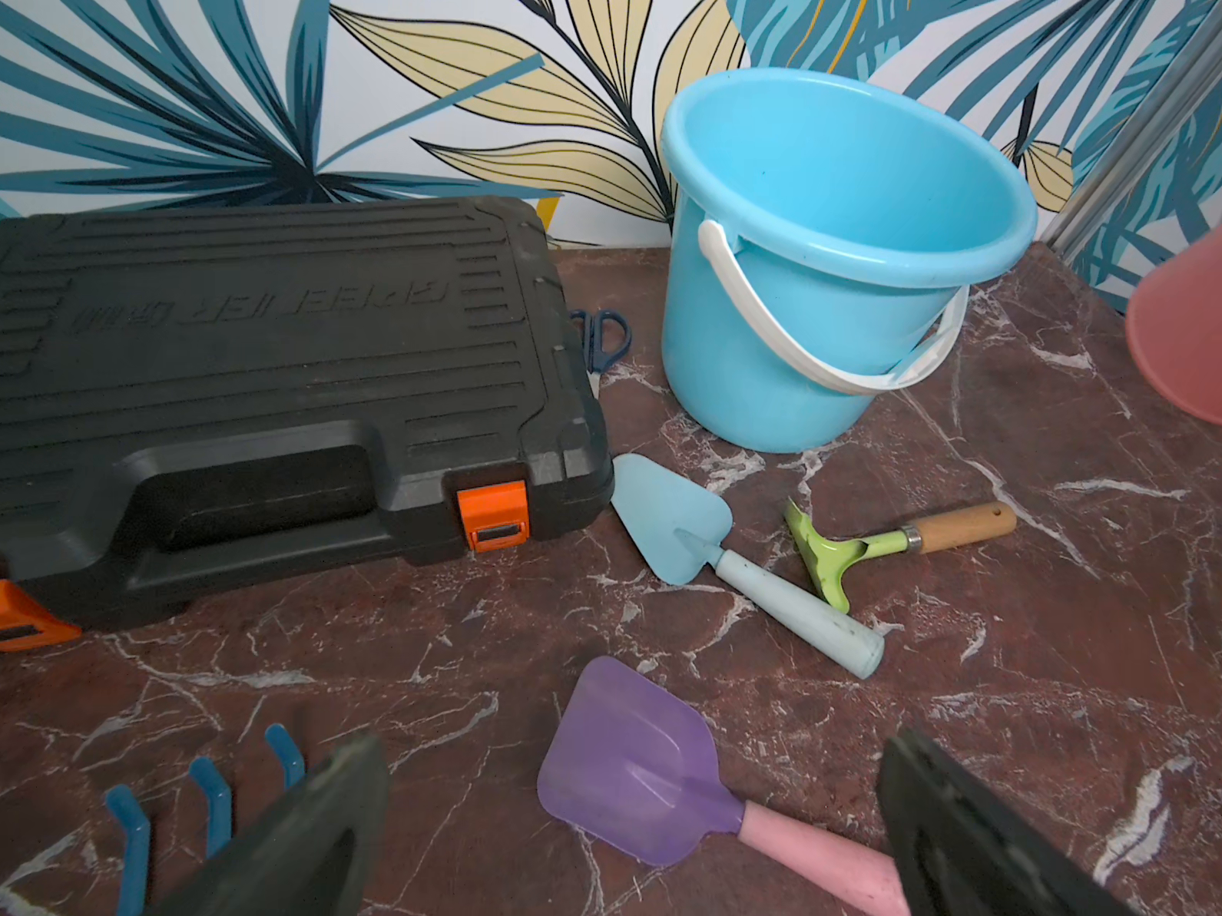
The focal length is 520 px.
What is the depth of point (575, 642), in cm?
30.7
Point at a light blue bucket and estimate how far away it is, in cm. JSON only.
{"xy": [851, 206], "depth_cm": 40.0}
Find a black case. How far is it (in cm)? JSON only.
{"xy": [206, 401], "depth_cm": 27.7}
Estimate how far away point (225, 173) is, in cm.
44.4
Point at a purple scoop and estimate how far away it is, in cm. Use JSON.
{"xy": [630, 778], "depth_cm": 26.4}
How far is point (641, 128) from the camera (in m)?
0.49
